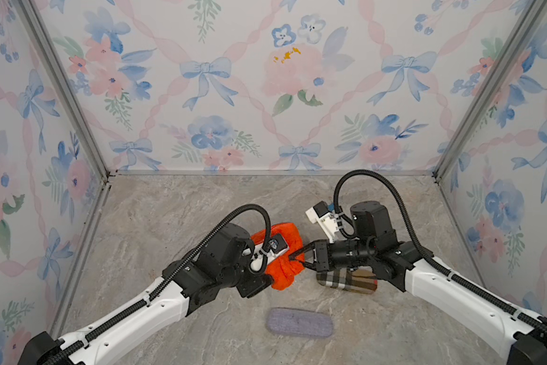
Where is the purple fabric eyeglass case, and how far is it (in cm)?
(295, 322), 86.5 cm
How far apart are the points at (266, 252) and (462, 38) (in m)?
0.780
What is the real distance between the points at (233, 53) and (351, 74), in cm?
33.5
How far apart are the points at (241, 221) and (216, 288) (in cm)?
51.7
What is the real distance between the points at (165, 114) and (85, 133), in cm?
26.4
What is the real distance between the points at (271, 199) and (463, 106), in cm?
64.6
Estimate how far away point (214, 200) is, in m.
1.158
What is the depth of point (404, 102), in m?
1.062
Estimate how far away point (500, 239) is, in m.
0.982
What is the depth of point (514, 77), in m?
0.924
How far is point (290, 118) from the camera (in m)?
1.105
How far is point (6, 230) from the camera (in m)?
0.772
